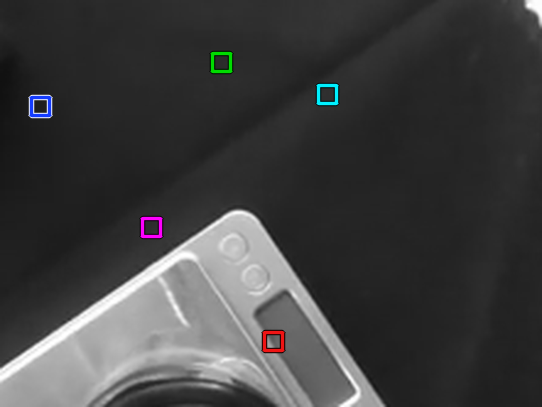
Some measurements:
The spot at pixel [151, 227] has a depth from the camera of 38 centimeters.
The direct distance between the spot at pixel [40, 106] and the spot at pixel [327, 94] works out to 10 centimeters.
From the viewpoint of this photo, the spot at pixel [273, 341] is 37 centimeters away.
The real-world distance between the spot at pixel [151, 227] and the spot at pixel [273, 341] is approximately 6 centimeters.
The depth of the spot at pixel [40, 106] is 37 centimeters.
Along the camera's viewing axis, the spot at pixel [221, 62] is 38 centimeters out.
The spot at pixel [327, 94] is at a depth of 38 centimeters.
